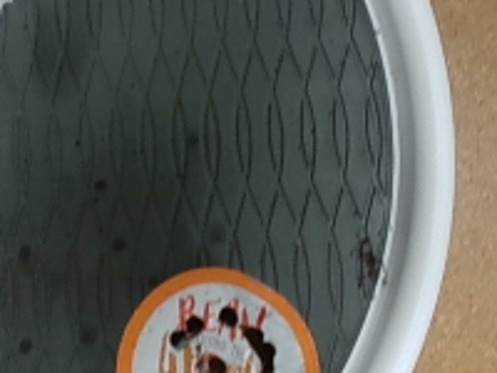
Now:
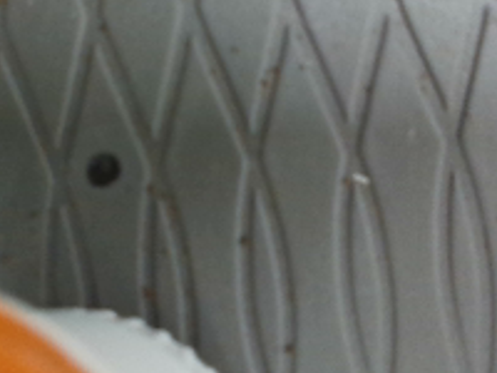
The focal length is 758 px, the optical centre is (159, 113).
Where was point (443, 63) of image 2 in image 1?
[328, 203]
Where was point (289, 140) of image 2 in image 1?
[277, 227]
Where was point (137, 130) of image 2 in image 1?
[227, 222]
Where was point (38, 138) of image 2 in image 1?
[194, 223]
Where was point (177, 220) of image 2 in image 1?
[239, 252]
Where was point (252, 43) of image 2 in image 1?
[265, 195]
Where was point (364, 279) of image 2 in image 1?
[300, 274]
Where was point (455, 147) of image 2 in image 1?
[331, 231]
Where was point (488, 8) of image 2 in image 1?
[342, 186]
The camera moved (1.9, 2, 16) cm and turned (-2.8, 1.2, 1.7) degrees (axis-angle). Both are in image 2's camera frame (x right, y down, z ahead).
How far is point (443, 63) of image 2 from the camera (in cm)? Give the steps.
Same point in image 1: (328, 203)
Lens distortion: small
With the camera's turn undone = (328, 203) rotated by (2.8, -1.2, -1.7) degrees = (313, 161)
Parallax in x = 313 - 443 = -130 px
Pixels from centre = 313 - 159 = 154 px
Depth = (focal length * move right - pixels from centre * move ahead) / parallax = (758 * 1.9 - 154 * 16) / (-130) = (1440.2 - 2464) / (-130) = -1023.8 / (-130) = 7.9 cm
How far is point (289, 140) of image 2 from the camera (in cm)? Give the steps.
Same point in image 1: (277, 227)
Lens distortion: small
With the camera's turn undone = (277, 227) rotated by (2.8, -1.2, -1.7) degrees = (263, 186)
Parallax in y = 186 - 140 = 46 px
Pixels from centre = 186 - 113 = 73 px
Depth = (focal length * move down - pixels from centre * move ahead) / parallax = (758 * 2 - 73 * 16) / 46 = (1516 - 1168) / 46 = 348 / 46 = 7.6 cm
